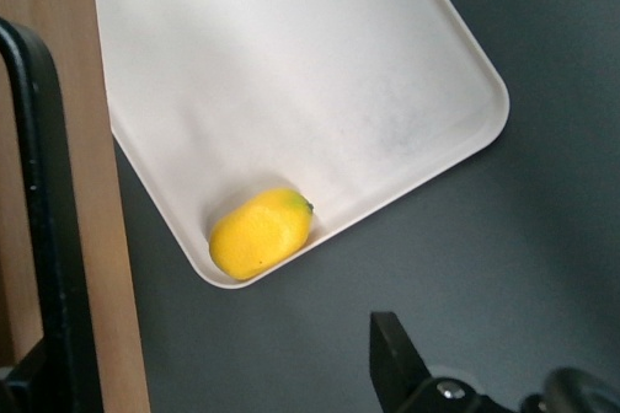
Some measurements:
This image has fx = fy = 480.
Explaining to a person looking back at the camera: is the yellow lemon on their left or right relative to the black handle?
left
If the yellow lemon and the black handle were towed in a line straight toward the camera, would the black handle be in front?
yes
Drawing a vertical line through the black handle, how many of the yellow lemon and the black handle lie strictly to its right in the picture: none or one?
one
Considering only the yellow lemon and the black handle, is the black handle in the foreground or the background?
the foreground
